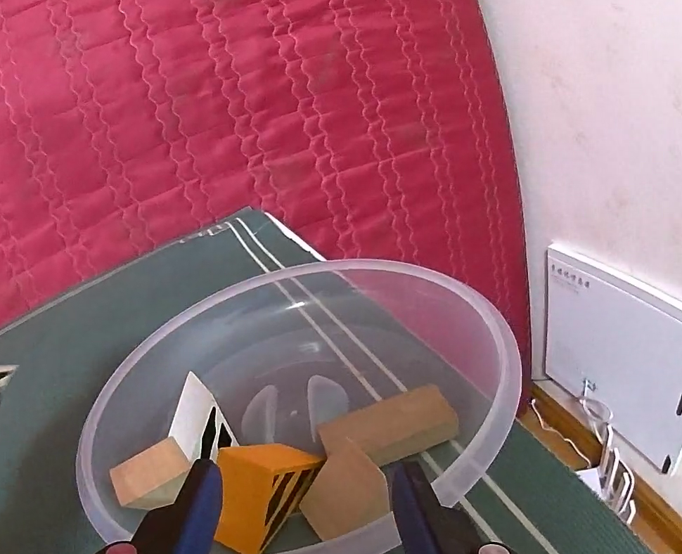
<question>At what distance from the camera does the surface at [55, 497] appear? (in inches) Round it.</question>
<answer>8in</answer>
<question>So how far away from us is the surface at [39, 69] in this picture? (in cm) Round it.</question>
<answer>46cm</answer>
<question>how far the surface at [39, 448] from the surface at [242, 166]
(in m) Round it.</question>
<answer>0.48m</answer>
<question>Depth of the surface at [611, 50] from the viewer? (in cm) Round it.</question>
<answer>49cm</answer>
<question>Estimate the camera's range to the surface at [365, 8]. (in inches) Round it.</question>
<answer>24in</answer>
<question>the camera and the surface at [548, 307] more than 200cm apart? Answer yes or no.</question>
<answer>No</answer>
